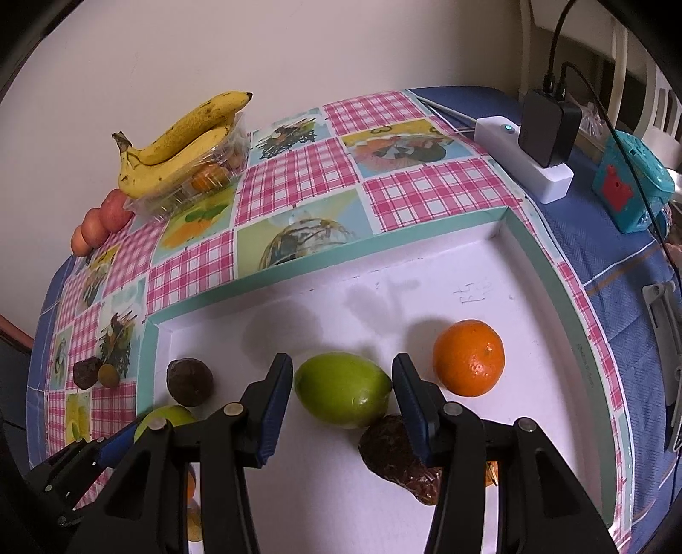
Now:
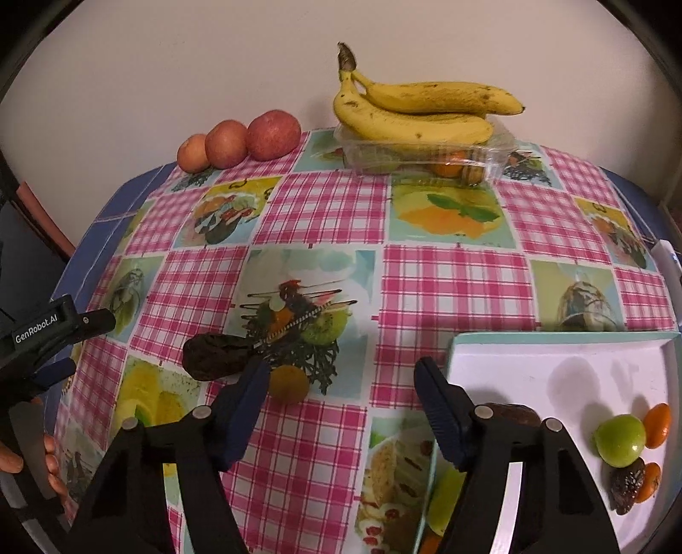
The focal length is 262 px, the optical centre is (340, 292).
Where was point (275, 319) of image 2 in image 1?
[110, 341]
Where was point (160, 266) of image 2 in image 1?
[72, 332]
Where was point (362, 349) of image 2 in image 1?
[138, 344]
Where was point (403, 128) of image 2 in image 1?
[151, 179]
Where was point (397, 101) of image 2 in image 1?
[154, 156]
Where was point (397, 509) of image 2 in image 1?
hidden
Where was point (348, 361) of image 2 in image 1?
[133, 354]
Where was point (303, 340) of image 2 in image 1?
[119, 348]
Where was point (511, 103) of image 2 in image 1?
[231, 100]
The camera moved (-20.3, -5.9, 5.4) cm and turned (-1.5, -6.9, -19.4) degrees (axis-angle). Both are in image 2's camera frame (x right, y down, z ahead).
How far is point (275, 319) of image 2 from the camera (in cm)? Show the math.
In image 1: (110, 341)
Lens distortion: too large to triangulate
Depth by eye ~ 19.8 cm
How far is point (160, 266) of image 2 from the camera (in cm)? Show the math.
In image 1: (72, 332)
Lens distortion: too large to triangulate
Depth by eye ~ 25.7 cm
